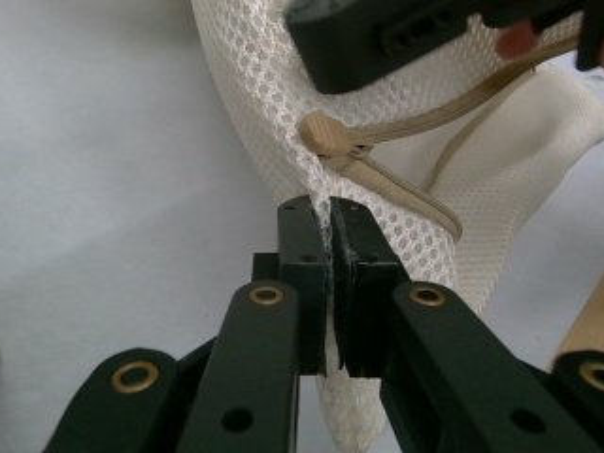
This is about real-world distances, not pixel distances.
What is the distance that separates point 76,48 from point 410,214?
17.6cm

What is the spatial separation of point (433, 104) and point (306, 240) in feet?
0.24

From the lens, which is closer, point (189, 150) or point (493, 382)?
point (493, 382)

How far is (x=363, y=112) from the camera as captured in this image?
10.6cm

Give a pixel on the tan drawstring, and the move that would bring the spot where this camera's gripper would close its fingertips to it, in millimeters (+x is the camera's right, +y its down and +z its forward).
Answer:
(406, 121), offset (26, -32, 7)

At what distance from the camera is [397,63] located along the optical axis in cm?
9.7

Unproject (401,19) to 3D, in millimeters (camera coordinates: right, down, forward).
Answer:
(21, -45, 90)

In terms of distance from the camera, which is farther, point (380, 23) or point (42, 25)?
point (42, 25)

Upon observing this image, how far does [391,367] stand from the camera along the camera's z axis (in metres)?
0.07

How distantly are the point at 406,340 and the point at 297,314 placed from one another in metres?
0.02

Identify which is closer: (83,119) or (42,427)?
(42,427)

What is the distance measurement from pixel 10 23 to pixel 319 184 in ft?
0.60

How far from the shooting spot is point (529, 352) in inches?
8.23

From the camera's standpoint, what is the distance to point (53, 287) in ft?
0.46

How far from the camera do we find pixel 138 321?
0.14 m

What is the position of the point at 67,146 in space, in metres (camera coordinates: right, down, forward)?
(-0.098, -0.033, 0.164)

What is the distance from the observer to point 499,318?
0.21m

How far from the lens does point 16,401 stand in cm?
12.0
